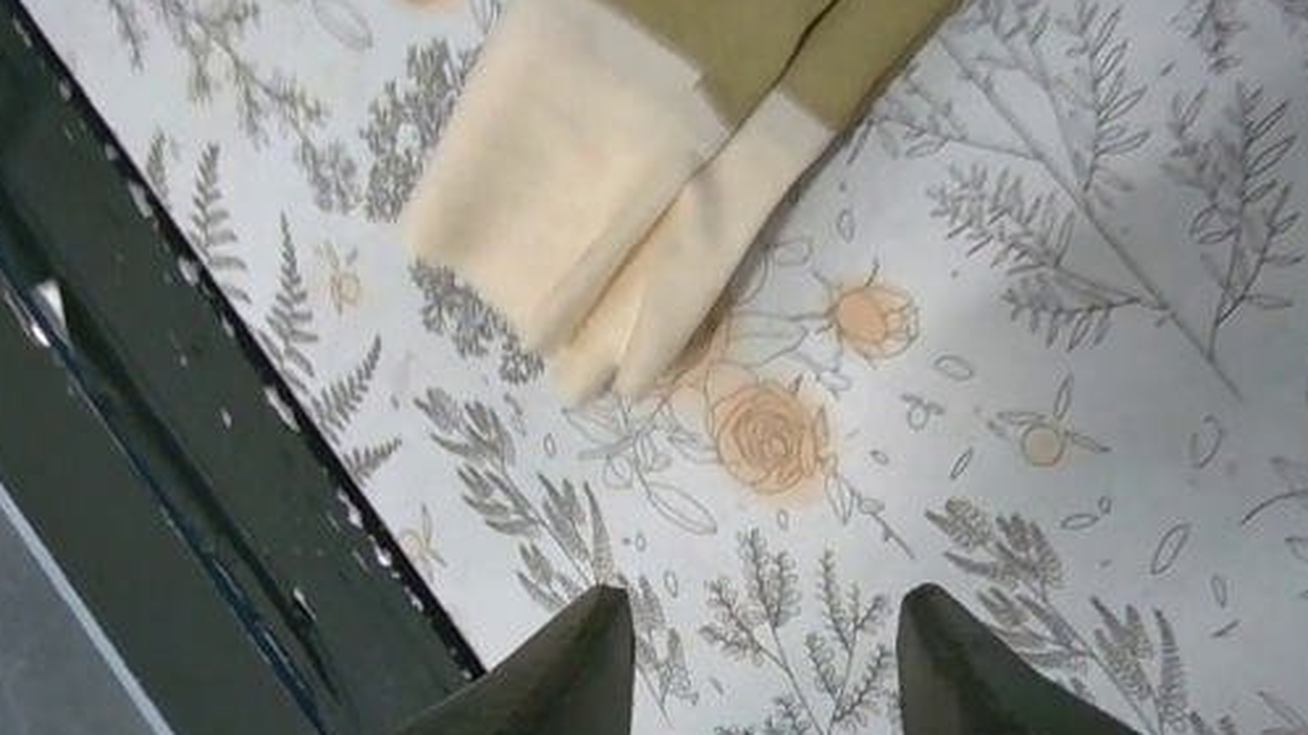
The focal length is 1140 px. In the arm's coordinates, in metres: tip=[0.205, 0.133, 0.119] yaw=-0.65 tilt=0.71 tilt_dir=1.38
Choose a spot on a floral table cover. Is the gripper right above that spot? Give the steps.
Floral table cover: at (1288, 337)
Spot straight below the gripper: (957, 427)
Offset right in the image ~ 0.066 m
Offset up in the image ~ 0.024 m
Image right, in the arm's axes = (cos(yaw), sin(yaw)) = (cos(-0.65), sin(-0.65)) = (0.796, -0.605)
Image up, in the arm's axes = (-sin(yaw), cos(yaw)) = (0.605, 0.796)
Move = offset right * image right + offset up * image up = 0.066 * (0.796, -0.605) + 0.024 * (0.605, 0.796) = (0.067, -0.021) m
Goal = tip + move = (0.205, 0.133) + (0.067, -0.021) = (0.272, 0.112) m
Length of the move = sqrt(0.067**2 + (-0.021)**2) = 0.070 m
Lined up (within 0.02 m)? 0.070 >= 0.02, so no
